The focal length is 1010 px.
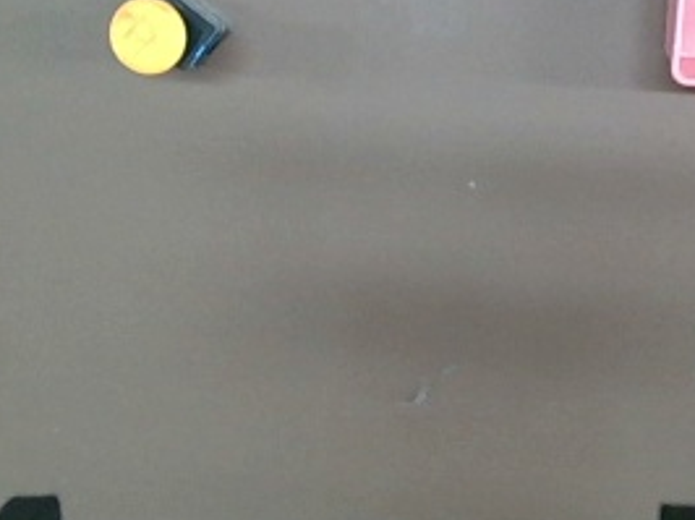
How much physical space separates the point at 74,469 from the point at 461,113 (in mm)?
333

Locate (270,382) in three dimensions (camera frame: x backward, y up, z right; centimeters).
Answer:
(-63.6, -7.4, -4.6)

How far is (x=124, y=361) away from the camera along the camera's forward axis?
2.119 feet

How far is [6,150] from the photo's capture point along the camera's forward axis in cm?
62.0

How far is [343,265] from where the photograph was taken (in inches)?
24.00

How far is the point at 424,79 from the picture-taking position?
57.3 cm

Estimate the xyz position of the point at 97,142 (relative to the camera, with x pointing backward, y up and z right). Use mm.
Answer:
(-611, 71, -147)

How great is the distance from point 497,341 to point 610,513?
131 mm

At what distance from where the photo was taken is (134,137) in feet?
1.992

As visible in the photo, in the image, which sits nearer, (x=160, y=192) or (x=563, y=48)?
(x=563, y=48)

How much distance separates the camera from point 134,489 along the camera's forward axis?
66.8cm

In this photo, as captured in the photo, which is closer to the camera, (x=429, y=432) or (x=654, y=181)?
(x=654, y=181)

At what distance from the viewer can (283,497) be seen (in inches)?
25.79

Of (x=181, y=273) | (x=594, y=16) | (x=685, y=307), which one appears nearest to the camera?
(x=594, y=16)

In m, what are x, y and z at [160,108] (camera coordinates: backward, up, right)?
(-0.600, 0.090, -0.109)

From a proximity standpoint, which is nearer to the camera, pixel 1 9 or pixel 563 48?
pixel 563 48

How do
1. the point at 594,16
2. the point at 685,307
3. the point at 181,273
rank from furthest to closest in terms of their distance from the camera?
the point at 181,273
the point at 685,307
the point at 594,16

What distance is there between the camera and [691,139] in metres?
0.561

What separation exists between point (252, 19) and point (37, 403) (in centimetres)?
27.8

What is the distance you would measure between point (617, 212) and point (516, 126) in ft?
0.256

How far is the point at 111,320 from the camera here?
640mm

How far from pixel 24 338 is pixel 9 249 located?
5.7 centimetres

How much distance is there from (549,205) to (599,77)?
0.079 metres
